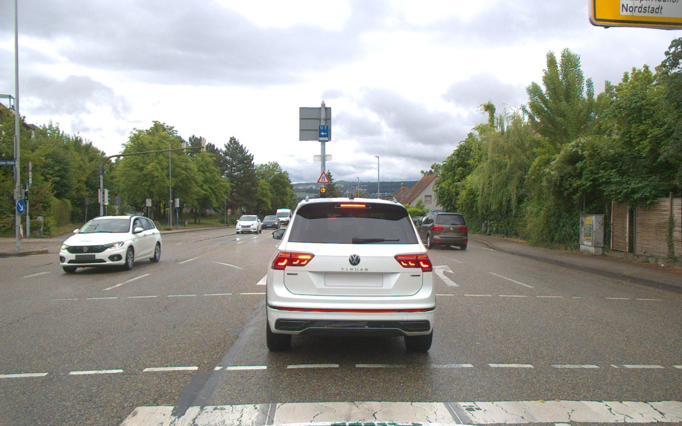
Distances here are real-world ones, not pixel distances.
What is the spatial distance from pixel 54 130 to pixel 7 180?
73.1 ft

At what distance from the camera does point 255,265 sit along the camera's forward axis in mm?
16644

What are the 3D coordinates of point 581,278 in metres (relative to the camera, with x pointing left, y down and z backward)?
(-5.88, 1.65, -14.36)

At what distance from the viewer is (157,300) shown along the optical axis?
10246 mm

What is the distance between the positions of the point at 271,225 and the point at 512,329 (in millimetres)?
55163

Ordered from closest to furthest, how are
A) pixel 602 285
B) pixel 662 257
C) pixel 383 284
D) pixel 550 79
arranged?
pixel 383 284 → pixel 602 285 → pixel 662 257 → pixel 550 79

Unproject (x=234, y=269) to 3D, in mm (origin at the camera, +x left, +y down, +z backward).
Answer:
(3014, 1544, -15399)

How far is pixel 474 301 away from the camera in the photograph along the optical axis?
1002cm

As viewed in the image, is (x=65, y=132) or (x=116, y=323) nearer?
(x=116, y=323)

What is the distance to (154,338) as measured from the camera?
701 centimetres

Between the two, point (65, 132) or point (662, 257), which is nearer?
point (662, 257)

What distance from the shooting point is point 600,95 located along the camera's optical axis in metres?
27.4

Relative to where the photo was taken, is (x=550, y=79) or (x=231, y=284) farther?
(x=550, y=79)

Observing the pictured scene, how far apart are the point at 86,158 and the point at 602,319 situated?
62.9 meters

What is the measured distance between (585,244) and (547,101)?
20.8 feet

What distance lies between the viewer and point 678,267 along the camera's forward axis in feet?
53.9

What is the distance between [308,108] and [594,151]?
19268mm

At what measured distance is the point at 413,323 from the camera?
5.52 meters

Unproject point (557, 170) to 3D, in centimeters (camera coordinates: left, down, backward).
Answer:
(-760, -135, -2067)

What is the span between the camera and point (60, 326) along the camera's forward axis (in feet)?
26.2

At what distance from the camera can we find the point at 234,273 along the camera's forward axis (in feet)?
47.6

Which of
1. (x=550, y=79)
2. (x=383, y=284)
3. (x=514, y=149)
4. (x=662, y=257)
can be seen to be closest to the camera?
(x=383, y=284)

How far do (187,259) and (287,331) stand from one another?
1458 cm
